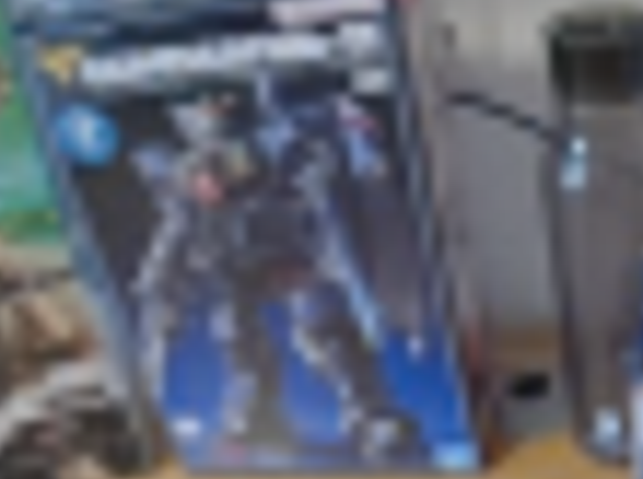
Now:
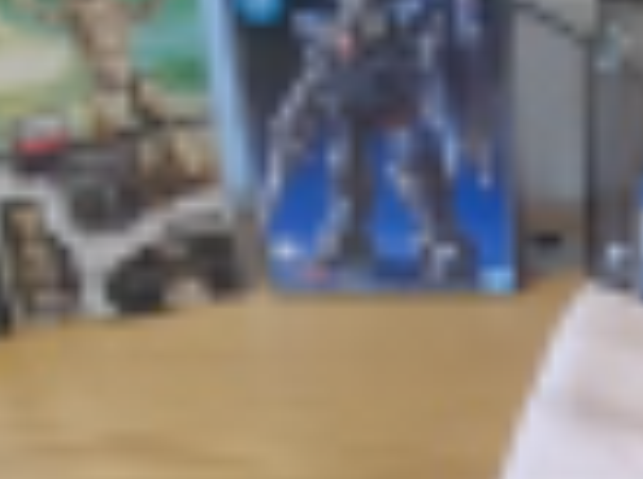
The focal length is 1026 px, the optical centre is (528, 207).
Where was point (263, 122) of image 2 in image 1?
[125, 284]
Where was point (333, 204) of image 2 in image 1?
[231, 377]
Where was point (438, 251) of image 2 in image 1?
[373, 428]
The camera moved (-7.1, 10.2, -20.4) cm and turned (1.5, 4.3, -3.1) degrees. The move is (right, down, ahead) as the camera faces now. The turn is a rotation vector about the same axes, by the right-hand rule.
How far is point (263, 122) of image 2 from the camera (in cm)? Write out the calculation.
Match in image 1: (125, 284)
Lens distortion: too large to triangulate
Depth ~ 71.1 cm
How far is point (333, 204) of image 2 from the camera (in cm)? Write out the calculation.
Match in image 1: (231, 377)
Lens distortion: too large to triangulate
Depth ~ 74.4 cm
